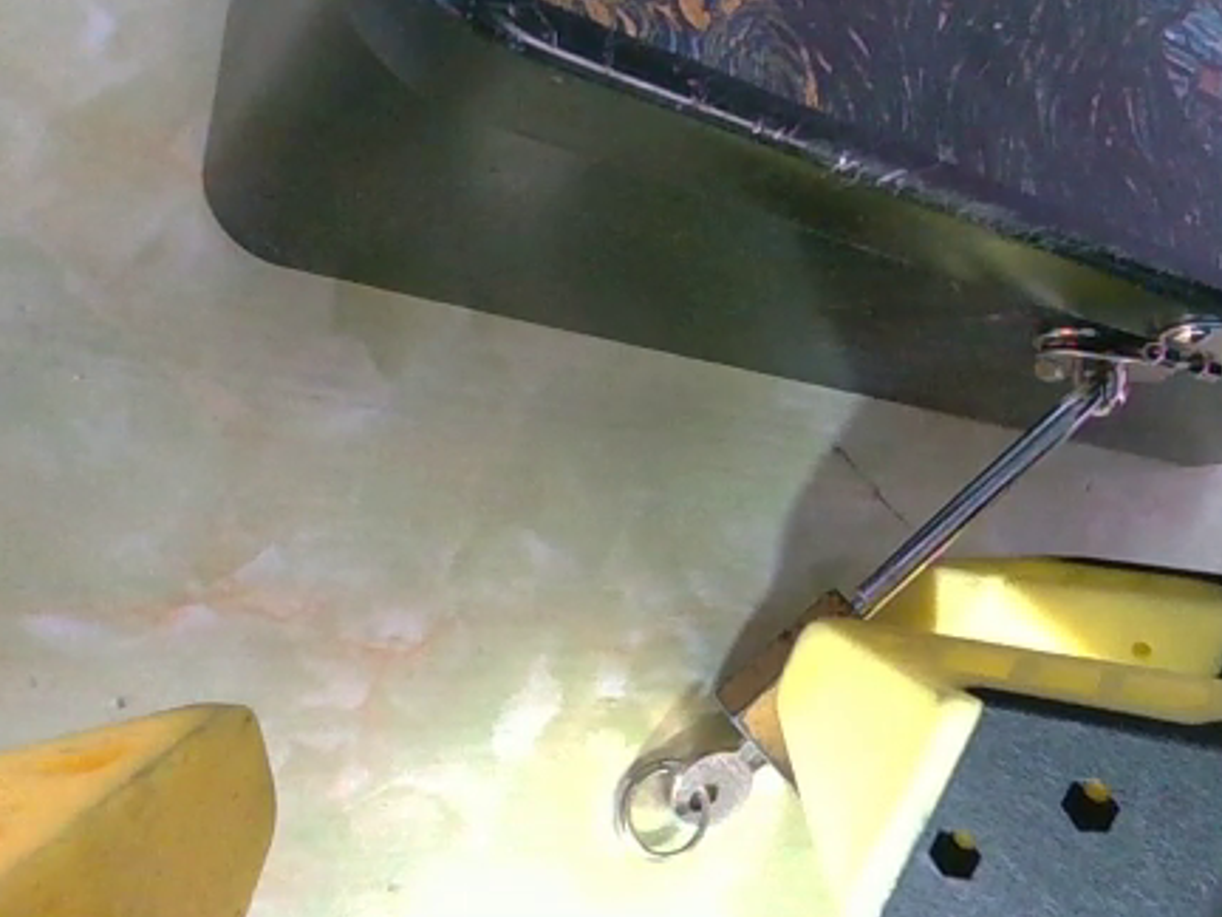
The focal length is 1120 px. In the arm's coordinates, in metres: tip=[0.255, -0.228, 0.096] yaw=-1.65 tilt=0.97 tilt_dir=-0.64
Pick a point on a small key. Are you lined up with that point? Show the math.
Small key: pixel (722, 788)
Where the gripper would land, going straight down: (422, 669)
Gap right in the picture ≈ 0.054 m
Gap up in the picture ≈ -0.019 m
Picture right, in the arm's axes = (cos(yaw), sin(yaw)) = (cos(-1.65), sin(-1.65)) = (-0.079, -0.997)
Picture up, in the arm's axes = (-sin(yaw), cos(yaw)) = (0.997, -0.079)
Move = gap right × picture right + gap up × picture up = 0.054 × (-0.079, -0.997) + (-0.019) × (0.997, -0.079) = (-0.023, -0.052) m
Target = tip + move = (0.255, -0.228) + (-0.023, -0.052) = (0.232, -0.280) m
Distance to move = √((-0.023)² + (-0.052)²) = 0.057 m
Lined up (within 0.02 m)? 0.057 ≥ 0.02, so no
